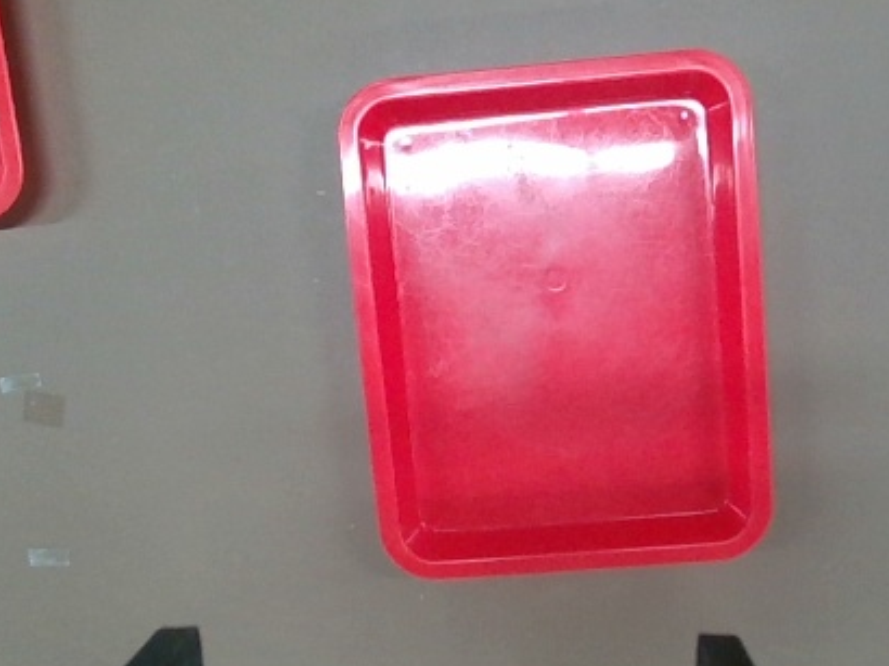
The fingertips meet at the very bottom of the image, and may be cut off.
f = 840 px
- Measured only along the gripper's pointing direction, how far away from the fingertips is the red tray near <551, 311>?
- 418 mm.
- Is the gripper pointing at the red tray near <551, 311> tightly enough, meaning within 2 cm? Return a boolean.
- False
